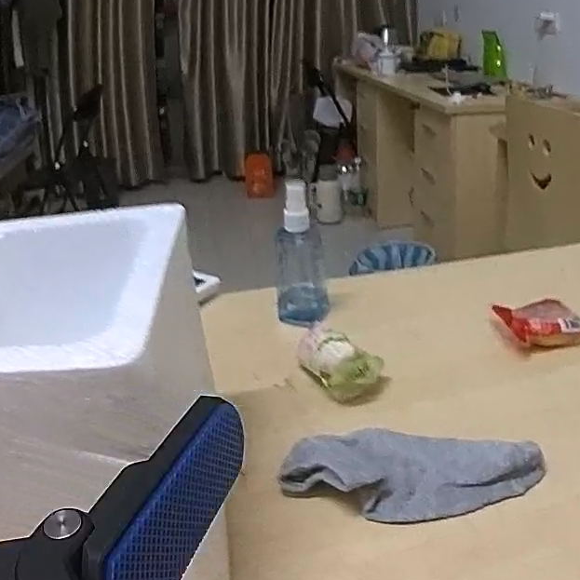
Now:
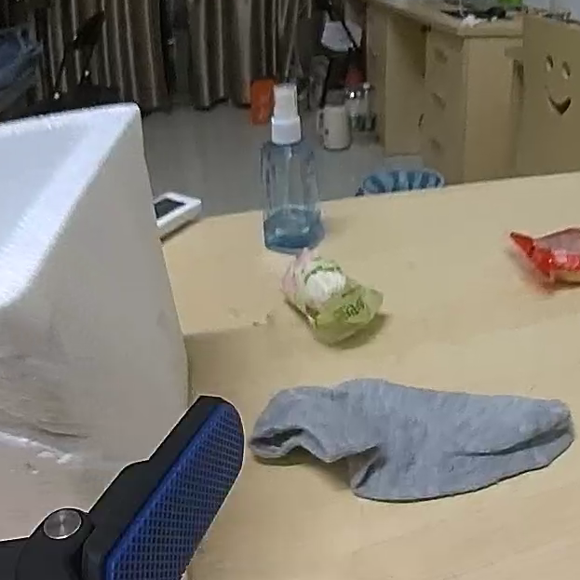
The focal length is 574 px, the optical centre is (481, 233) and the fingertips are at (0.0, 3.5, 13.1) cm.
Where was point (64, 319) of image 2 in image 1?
[164, 375]
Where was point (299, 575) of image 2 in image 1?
out of view
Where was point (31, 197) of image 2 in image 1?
[115, 283]
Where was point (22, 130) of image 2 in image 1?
[83, 222]
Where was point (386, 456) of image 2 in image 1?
[391, 488]
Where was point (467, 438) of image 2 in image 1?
[458, 473]
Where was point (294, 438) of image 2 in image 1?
[316, 475]
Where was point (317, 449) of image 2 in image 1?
[336, 481]
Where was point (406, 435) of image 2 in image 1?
[407, 471]
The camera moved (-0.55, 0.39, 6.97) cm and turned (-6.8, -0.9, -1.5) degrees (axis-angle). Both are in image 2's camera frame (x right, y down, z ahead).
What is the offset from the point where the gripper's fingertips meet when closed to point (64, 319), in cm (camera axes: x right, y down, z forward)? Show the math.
Match in image 1: (164, 375)
Lens distortion: too large to triangulate
Depth by eye ~ 12.5 cm
Right of the camera ~ -11.4 cm
Down from the camera ~ 2.3 cm
Offset = (right, down, depth) - fingertips = (-11.4, 2.3, 12.5) - (0.0, 3.5, 13.1) = (-11.4, -1.2, -0.6) cm
Between the fingers? no
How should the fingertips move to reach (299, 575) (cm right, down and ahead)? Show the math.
Match in image 1: out of view, so can't triangulate
Depth by eye ~ 20.3 cm
Right of the camera ~ -7.7 cm
Down from the camera ~ 14.5 cm
Offset = (right, down, depth) - fingertips = (-7.7, 14.5, 20.3) - (0.0, 3.5, 13.1) = (-7.7, 11.0, 7.2) cm
Between the fingers? no
